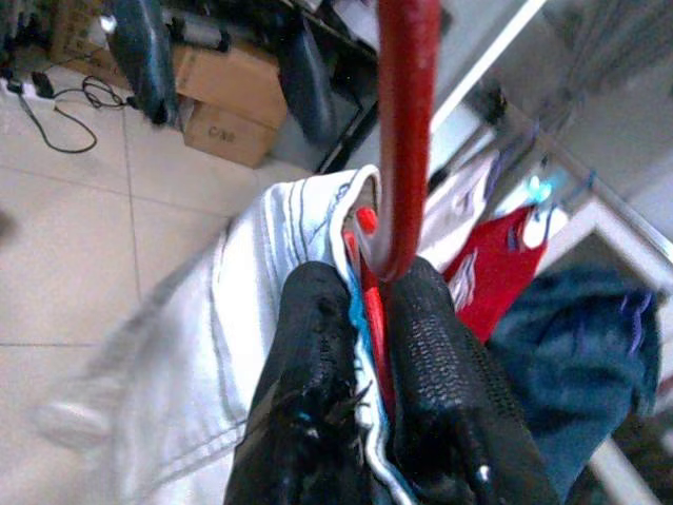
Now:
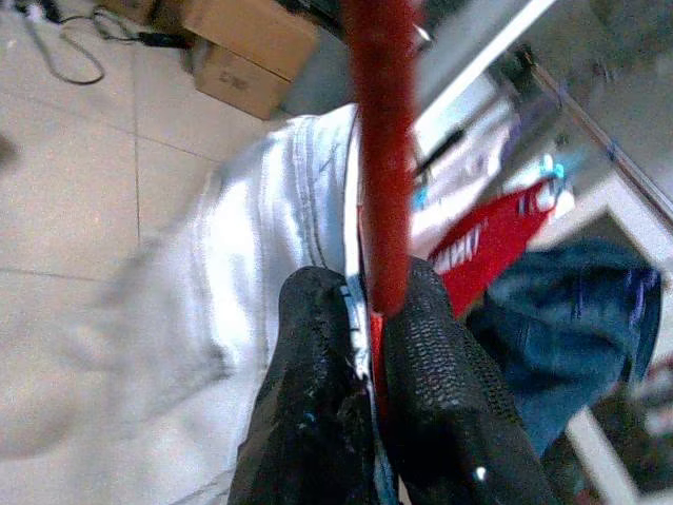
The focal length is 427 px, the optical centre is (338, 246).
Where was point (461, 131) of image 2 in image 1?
[444, 169]
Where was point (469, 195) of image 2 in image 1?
[458, 237]
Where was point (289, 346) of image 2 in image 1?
on the gripper
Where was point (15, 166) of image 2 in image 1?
[15, 239]
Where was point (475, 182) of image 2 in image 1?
[462, 223]
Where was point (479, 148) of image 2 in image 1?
[464, 184]
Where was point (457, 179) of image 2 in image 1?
[446, 218]
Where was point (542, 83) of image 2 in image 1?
[516, 121]
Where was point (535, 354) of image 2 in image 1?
[543, 392]
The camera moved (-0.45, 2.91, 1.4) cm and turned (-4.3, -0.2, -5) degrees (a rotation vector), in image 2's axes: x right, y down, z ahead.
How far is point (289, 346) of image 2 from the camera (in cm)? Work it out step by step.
Same point in image 1: it moves with the camera, so can't triangulate
Depth ≈ 6.9 cm
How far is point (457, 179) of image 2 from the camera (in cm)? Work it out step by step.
Same point in image 1: (446, 218)
Lens distortion: small
Corrected for the turn = (446, 218) rotated by (4.3, 0.2, 5) degrees = (452, 195)
Parallax in y = 195 − 179 = 16 px
Pixels from centre = 195 − 246 = -51 px
Depth = (focal length × move down − pixels from centre × move ahead) ÷ parallax = (427 × 2.91 − (-51) × 1.4) ÷ 16 = (1242.57 − (-71.4)) ÷ 16 = 1313.97 ÷ 16 = 82.1 cm
